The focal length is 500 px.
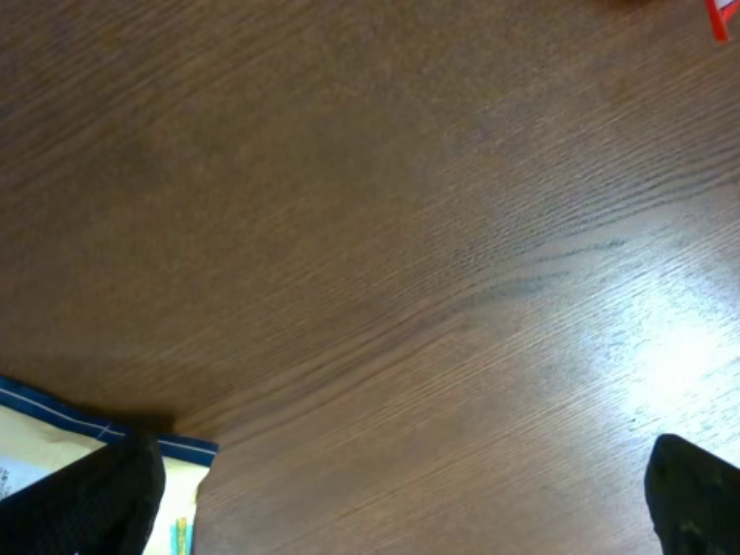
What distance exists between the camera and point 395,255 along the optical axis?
26.3cm

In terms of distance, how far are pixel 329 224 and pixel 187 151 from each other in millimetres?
77

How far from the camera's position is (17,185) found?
10.01 inches

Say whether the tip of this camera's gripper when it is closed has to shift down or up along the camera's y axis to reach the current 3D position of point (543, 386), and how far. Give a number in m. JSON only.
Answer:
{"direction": "down", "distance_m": 0.028}

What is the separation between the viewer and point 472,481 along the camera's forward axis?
29.9cm

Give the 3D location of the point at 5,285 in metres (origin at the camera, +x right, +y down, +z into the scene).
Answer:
(-0.186, 0.004, 0.266)

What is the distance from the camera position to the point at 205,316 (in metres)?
0.271

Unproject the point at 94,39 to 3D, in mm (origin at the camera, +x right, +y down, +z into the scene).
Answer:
(-127, -111, 238)

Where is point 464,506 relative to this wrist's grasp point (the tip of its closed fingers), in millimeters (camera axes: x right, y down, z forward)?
(52, 106, 208)

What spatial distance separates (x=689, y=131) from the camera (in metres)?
0.249

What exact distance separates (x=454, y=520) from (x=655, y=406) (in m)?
0.141

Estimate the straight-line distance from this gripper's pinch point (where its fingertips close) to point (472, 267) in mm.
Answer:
182

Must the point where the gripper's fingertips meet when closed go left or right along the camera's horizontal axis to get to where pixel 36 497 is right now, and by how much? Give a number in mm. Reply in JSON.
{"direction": "left", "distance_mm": 51}

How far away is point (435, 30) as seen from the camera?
237 millimetres

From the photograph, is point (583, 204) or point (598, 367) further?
point (598, 367)

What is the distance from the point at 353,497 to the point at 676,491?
0.245 metres

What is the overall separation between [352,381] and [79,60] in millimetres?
207

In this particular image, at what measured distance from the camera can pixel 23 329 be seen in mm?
272

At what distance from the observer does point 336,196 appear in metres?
0.256

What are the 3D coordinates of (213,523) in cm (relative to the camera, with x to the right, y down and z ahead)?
(-9.2, 14.6, 30.2)

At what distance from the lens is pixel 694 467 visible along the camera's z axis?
0.253 ft

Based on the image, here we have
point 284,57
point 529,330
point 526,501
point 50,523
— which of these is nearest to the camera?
point 50,523

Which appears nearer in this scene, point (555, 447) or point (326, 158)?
point (326, 158)

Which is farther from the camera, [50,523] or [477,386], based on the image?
[477,386]

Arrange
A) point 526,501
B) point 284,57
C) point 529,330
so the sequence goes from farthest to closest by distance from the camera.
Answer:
point 526,501
point 529,330
point 284,57

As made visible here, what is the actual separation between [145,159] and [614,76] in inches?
9.31

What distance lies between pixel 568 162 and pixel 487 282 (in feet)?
0.246
